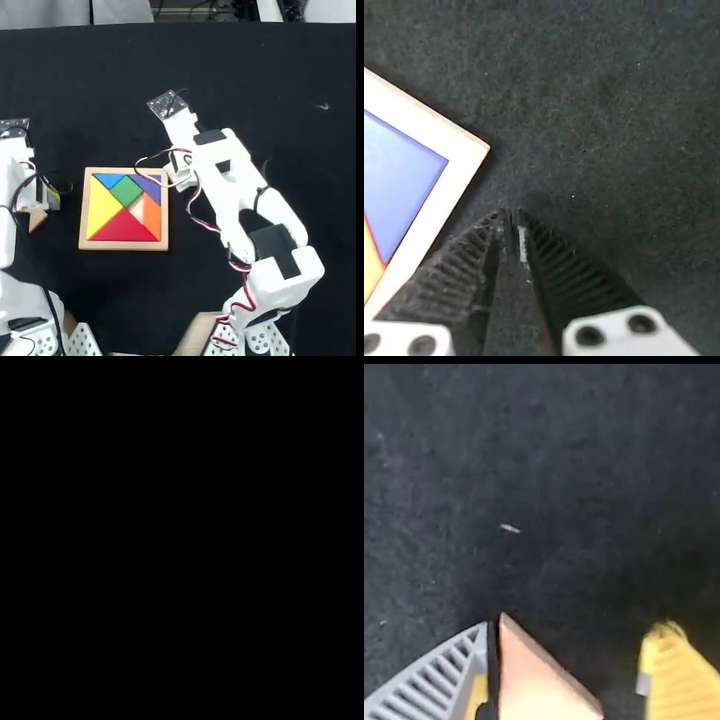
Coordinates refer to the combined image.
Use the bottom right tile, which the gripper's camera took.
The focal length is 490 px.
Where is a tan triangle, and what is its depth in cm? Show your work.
Location: (535, 715)
Endpoints: (498, 705), (600, 705)
Size in the image = 600 - 498 = 102 px
Physical size: about 2.4 cm
Distance from the camera = focal length * physical size / size in the image = 490 * 2.4 / 102 = 11.5 cm
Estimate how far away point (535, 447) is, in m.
0.097
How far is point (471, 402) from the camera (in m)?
0.094
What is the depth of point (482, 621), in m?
0.110
